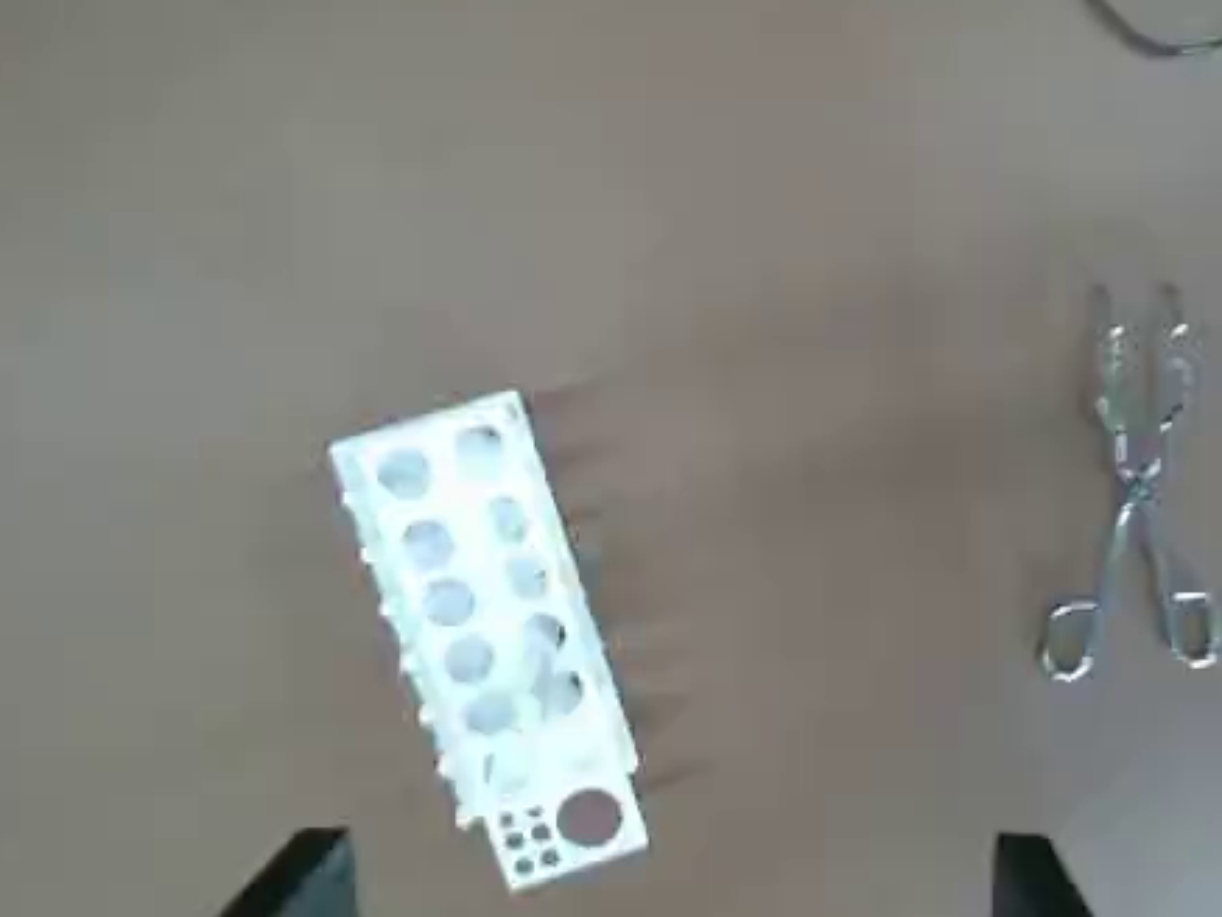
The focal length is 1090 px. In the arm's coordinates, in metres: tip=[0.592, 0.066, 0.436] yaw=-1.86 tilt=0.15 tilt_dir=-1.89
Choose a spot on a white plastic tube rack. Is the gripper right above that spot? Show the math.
White plastic tube rack: pixel (490, 636)
Going straight down, the gripper lands at: (615, 484)
Gap right in the picture ~ -0.059 m
Gap up in the picture ~ -0.057 m
Picture right, in the arm's axes = (cos(yaw), sin(yaw)) = (cos(-1.86), sin(-1.86)) = (-0.285, -0.958)
Picture up, in the arm's axes = (-sin(yaw), cos(yaw)) = (0.958, -0.285)
Move = gap right * picture right + gap up * picture up = -0.059 * (-0.285, -0.958) + (-0.057) * (0.958, -0.285) = (-0.038, 0.073) m
Goal = tip + move = (0.592, 0.066) + (-0.038, 0.073) = (0.554, 0.139) m
Distance to move = sqrt((-0.038)**2 + 0.073**2) = 0.082 m
Lined up (within 0.02 m)? 0.082 >= 0.02, so no
